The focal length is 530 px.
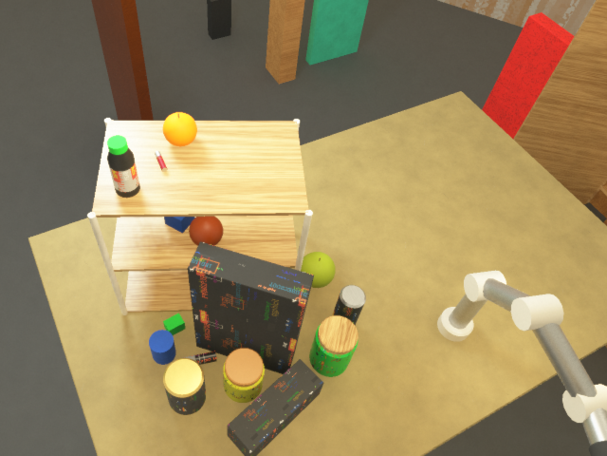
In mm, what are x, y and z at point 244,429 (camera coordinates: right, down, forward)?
(-107, 362, 943)

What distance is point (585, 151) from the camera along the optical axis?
202.9cm

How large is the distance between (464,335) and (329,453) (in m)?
0.383

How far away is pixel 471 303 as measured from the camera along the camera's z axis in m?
1.073

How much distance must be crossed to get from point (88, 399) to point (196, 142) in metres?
0.541

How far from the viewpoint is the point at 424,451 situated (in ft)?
3.376

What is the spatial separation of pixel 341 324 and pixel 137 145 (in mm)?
511

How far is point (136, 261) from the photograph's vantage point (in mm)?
997

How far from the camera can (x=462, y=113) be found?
1.640 meters

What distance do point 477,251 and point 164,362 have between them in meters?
0.791

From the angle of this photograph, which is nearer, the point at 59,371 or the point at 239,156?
the point at 239,156

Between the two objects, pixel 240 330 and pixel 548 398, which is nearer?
pixel 240 330

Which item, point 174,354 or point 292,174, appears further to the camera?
point 174,354

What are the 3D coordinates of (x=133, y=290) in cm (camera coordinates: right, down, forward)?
(-37.8, 13.8, 114.8)

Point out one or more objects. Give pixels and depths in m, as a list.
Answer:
- block [174, 324]: 1.087 m
- can [350, 303]: 1.048 m
- box [274, 409]: 0.971 m
- battery [204, 357]: 1.063 m

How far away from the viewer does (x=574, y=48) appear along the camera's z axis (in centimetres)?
171.9

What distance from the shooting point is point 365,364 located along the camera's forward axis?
1.120 meters

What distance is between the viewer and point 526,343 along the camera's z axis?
1196 millimetres
